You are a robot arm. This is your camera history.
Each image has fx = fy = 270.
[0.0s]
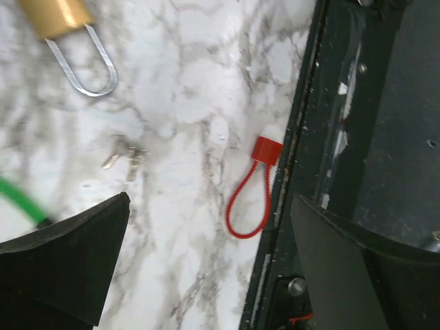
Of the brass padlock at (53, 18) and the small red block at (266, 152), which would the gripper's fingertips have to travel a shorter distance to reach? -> The small red block
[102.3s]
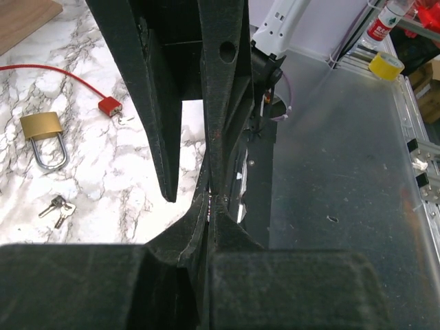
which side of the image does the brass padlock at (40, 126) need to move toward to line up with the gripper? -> Right
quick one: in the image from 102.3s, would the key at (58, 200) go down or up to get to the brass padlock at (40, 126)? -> Up
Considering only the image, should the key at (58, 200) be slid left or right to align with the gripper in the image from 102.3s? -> Right
